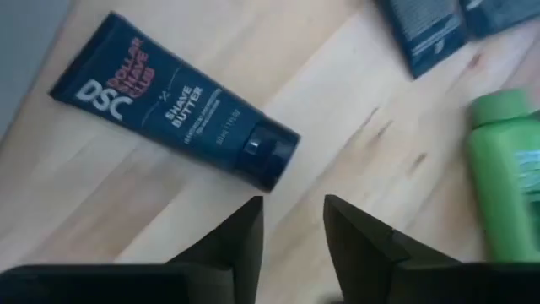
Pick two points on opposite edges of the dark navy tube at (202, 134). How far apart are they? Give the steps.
Real size ≈ 10.1 cm
Opposite edges: (80, 52), (275, 183)
Apparent size = √((275 − 80)² + (183 − 52)²) = 235 px
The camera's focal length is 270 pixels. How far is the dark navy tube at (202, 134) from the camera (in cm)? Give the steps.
Depth = focal length × real size / apparent size = 270 × 10.1 / 235 = 11.6 cm
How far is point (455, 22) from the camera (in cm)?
15.3
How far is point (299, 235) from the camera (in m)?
0.132
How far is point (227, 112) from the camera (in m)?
0.112
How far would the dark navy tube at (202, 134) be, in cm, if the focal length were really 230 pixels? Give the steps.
Depth = focal length × real size / apparent size = 230 × 10.1 / 235 = 9.9 cm
